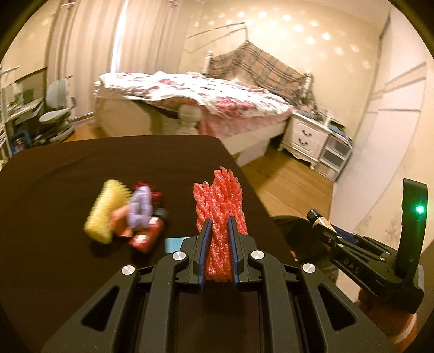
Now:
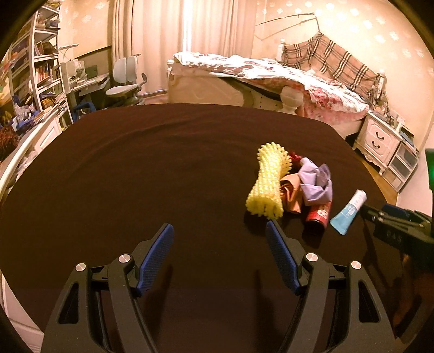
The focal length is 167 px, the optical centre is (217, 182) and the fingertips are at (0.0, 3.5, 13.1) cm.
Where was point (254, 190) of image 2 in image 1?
[86, 224]
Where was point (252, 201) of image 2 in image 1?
[86, 231]
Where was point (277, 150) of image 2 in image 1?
[111, 186]
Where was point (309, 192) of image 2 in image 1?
[130, 221]
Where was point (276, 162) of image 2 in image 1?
[109, 197]
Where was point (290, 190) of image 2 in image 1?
[116, 220]
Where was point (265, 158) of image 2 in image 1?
[101, 196]
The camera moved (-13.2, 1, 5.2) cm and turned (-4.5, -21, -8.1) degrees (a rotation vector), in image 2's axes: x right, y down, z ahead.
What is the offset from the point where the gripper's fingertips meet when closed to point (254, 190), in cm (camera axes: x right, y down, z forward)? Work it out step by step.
Match in image 1: (86, 224)
Lens distortion: too large to triangulate
Depth: about 15.2 cm
Right of the camera = (x - centre x) * depth / focal length = (254 - 217) * 15.2 / 167 = 3.4 cm
Down from the camera = (y - centre y) * depth / focal length = (190 - 182) * 15.2 / 167 = 0.7 cm
From the fingertips = (right, down, depth) - fingertips = (3.4, 0.7, 15.2) - (0.0, 3.5, 13.1) = (3.4, -2.8, 2.1) cm
Between the fingers? no
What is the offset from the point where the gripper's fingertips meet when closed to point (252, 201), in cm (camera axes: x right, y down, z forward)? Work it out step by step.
Match in image 1: (86, 231)
Lens distortion: too large to triangulate
Depth: about 14.9 cm
Right of the camera = (x - centre x) * depth / focal length = (252 - 217) * 14.9 / 167 = 3.1 cm
Down from the camera = (y - centre y) * depth / focal length = (201 - 182) * 14.9 / 167 = 1.7 cm
From the fingertips = (right, down, depth) - fingertips = (3.1, 1.7, 14.9) - (0.0, 3.5, 13.1) = (3.1, -1.8, 1.8) cm
Between the fingers? no
